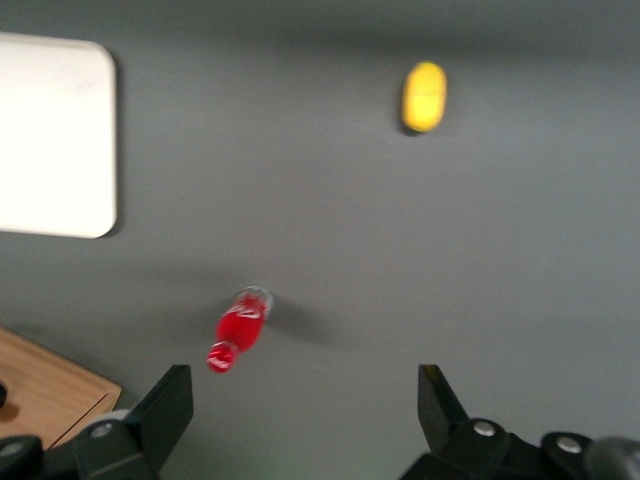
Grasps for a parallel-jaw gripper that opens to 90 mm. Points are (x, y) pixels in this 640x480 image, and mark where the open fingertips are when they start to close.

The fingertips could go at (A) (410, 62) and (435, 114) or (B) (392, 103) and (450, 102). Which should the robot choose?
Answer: B

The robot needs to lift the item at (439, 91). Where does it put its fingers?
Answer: [[397, 95], [445, 100]]

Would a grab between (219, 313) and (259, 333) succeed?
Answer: No

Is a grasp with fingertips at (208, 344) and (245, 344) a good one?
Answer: Yes

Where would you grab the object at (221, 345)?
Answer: [[206, 339], [246, 358]]

